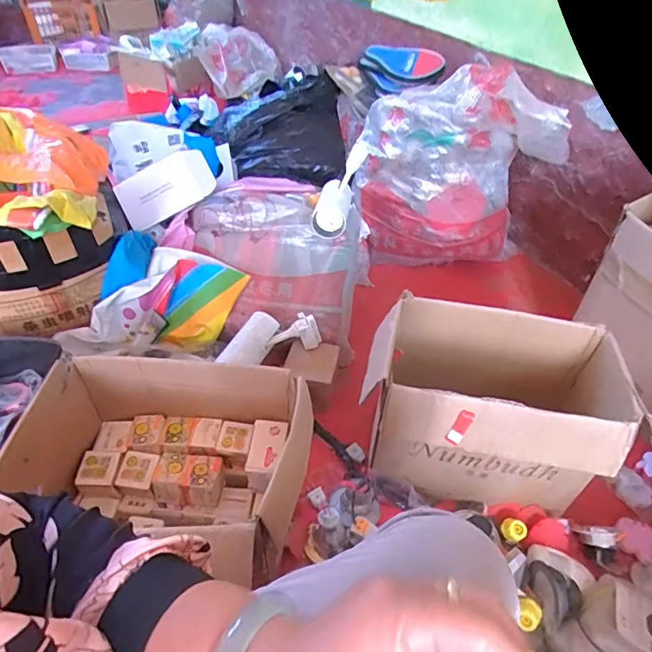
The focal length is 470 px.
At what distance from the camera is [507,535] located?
82.1 cm

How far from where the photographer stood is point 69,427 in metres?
0.68

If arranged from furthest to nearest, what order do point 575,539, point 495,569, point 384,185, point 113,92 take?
point 113,92 > point 384,185 > point 575,539 > point 495,569

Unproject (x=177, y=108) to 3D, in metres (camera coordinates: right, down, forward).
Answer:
(-0.561, -0.821, 1.781)

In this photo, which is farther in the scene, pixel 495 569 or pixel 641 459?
pixel 641 459

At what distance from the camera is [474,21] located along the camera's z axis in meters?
1.39

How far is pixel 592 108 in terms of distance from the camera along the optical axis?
1.22 metres

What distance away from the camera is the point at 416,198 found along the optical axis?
1169 mm

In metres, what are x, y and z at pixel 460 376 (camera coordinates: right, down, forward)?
(0.276, 0.103, 0.966)

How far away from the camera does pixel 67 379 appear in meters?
0.65

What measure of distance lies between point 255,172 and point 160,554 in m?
1.34

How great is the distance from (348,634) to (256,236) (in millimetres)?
992

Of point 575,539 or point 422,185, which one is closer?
point 575,539

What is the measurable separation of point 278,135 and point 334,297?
655 mm

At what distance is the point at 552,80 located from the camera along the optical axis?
4.258 ft

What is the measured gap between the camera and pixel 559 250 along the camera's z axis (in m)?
1.47

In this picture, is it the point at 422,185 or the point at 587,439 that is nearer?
the point at 587,439

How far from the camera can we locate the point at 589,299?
3.363ft

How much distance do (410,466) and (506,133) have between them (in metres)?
0.81

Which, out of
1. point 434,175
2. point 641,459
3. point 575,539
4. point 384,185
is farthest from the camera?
point 384,185

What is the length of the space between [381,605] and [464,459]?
632 millimetres

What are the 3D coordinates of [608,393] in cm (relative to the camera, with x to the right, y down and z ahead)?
(45.3, 10.9, 75.5)

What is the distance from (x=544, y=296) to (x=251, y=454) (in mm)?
1084
